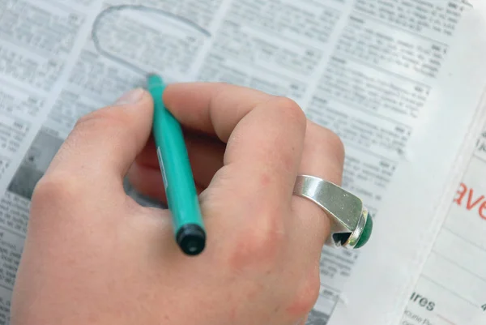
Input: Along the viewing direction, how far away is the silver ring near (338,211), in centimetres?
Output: 28.0 centimeters
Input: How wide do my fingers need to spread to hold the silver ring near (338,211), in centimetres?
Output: 2.2 centimeters
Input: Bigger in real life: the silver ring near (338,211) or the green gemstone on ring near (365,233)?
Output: The silver ring
